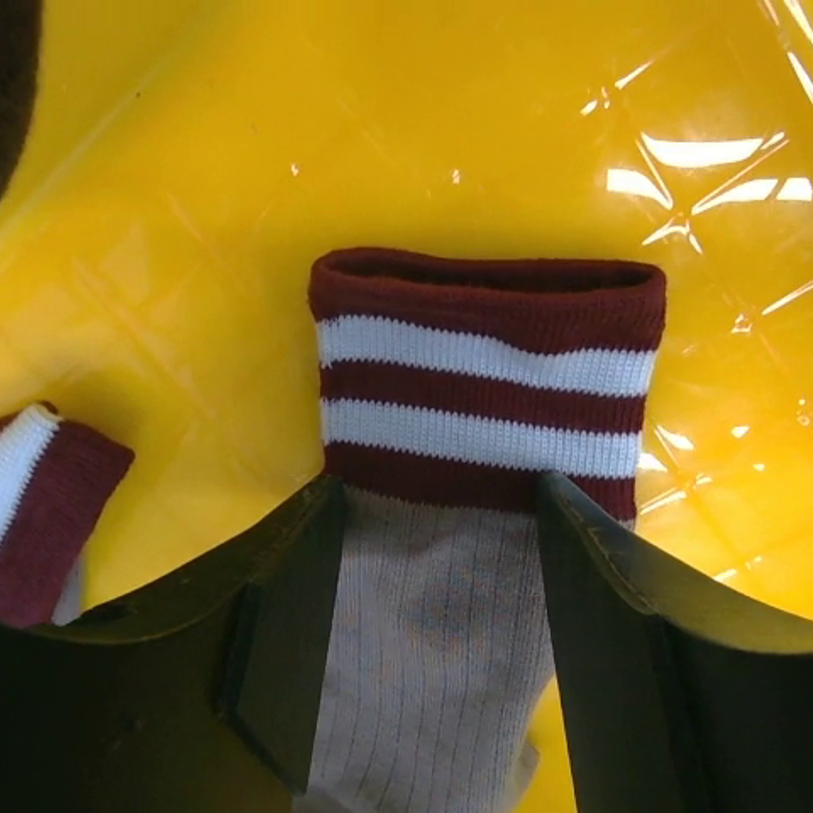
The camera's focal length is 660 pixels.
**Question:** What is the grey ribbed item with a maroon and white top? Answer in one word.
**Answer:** Sock

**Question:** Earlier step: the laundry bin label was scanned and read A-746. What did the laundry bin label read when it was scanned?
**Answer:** The laundry bin label read A-746.

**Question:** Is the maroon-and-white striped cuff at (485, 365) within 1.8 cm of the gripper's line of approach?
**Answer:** No.

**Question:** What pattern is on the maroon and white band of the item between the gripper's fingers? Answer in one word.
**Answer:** Stripes

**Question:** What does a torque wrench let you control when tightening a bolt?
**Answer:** How much torque is applied

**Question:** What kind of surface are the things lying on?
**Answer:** A shiny yellow surface

